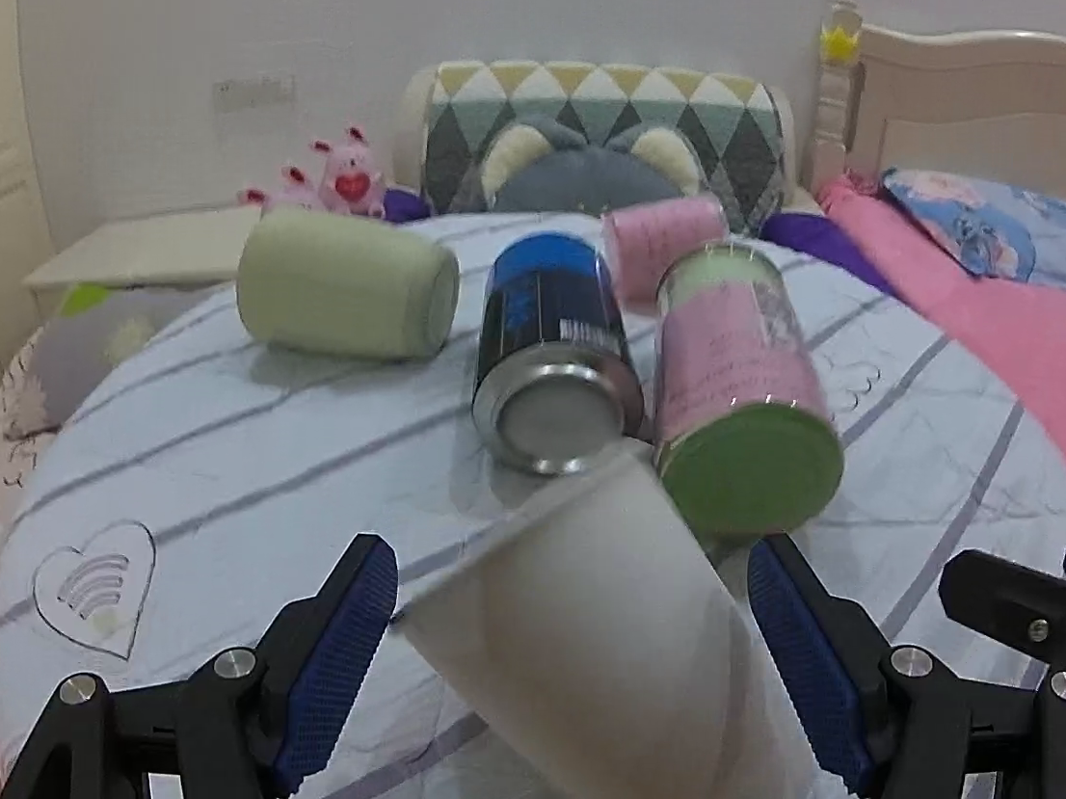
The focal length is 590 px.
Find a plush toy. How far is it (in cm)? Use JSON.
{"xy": [541, 168], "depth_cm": 90.9}
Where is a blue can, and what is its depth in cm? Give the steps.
Location: (557, 385)
Endpoints: (477, 373), (625, 334)
Size in pixels = sqrt((625 - 477)^2 + (373 - 334)^2) = 153 px
Real size: about 5.7 cm
Distance from the camera = focal length * real size / size in pixels = 590 * 5.7 / 153 = 22.0 cm
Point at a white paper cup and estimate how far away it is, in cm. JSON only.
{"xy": [685, 715], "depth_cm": 10.6}
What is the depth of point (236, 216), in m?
1.266
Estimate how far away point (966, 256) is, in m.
0.822
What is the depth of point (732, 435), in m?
0.179
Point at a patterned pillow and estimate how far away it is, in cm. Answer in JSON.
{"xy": [996, 228], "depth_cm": 84.6}
